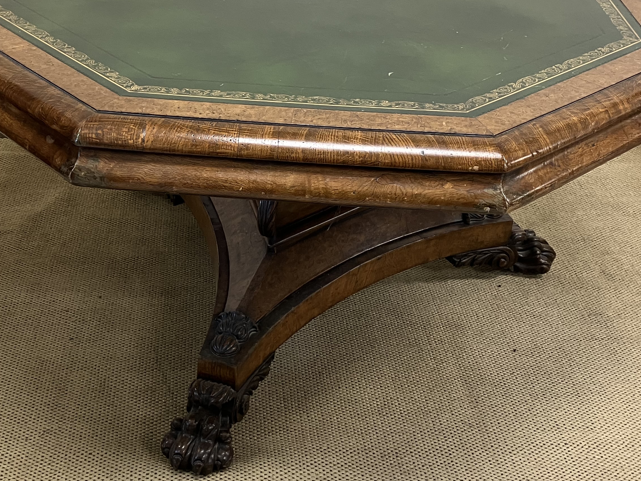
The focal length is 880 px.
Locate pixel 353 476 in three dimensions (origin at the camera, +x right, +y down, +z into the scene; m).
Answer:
(0.06, 0.45, 1.69)

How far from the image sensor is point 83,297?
2099 millimetres

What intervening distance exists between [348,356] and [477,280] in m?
0.48

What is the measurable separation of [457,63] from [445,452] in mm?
789

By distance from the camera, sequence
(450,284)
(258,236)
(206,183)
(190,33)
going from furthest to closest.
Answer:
(450,284), (258,236), (190,33), (206,183)

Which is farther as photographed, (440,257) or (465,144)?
(440,257)

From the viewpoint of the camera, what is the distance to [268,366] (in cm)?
175

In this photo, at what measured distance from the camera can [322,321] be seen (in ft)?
6.88

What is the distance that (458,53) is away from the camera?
1464 millimetres

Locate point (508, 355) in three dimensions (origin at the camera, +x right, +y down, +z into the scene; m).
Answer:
(0.43, 0.27, 2.04)

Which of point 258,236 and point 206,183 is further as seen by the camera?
point 258,236

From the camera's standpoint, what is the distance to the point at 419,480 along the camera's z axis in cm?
170

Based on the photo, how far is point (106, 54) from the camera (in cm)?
137

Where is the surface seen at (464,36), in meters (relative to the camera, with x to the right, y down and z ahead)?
(0.25, -0.35, 1.53)

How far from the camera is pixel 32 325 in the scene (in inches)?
78.6

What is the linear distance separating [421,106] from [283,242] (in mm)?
578

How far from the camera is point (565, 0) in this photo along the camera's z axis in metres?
1.74

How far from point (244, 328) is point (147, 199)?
3.24ft

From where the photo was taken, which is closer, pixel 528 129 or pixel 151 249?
pixel 528 129

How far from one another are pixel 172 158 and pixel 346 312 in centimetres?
101

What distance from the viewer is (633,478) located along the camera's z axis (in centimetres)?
174

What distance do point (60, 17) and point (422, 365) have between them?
42.2 inches

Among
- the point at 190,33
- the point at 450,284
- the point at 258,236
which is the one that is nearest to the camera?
the point at 190,33
